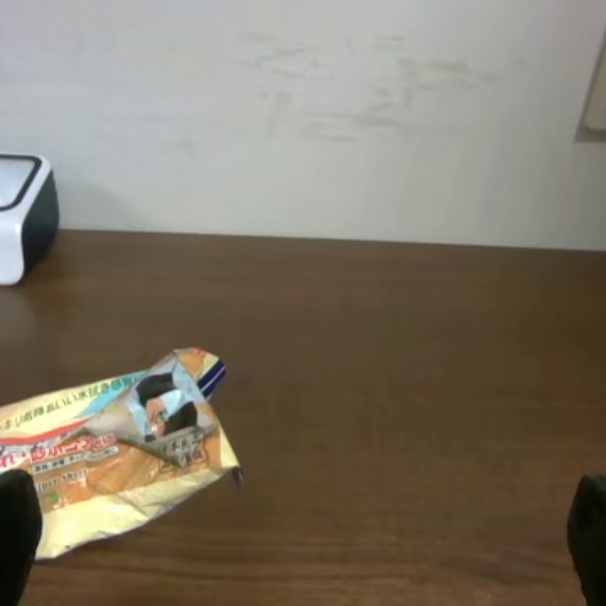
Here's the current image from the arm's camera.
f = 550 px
Prompt: After exchanging the two side halves of this picture, would the right half contain the part of the pale yellow printed snack bag located at [116, 440]?
Response: Yes

Prompt: After a vertical flip (top swapped with bottom), which half of the image would the part of the pale yellow printed snack bag located at [116, 440] be in, left or right?
Response: Left

